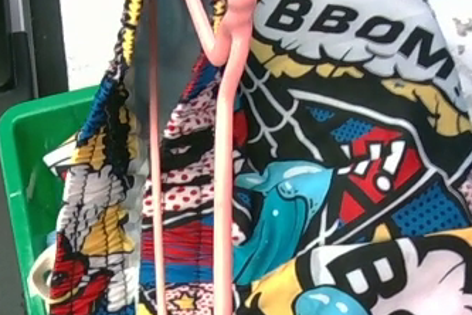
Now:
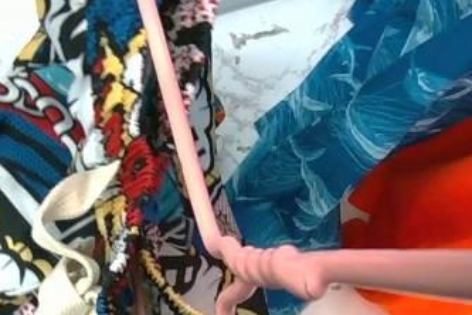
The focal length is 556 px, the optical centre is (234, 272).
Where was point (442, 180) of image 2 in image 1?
out of view
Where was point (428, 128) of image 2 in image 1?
out of view
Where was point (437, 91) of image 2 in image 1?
out of view
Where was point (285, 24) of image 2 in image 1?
out of view
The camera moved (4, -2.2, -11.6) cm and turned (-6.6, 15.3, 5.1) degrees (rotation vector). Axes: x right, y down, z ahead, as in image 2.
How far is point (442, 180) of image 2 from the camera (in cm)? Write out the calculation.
Same point in image 1: out of view, so can't triangulate
Estimated depth ≈ 36.0 cm
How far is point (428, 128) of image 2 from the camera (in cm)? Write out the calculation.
Same point in image 1: out of view, so can't triangulate
Estimated depth ≈ 34.9 cm
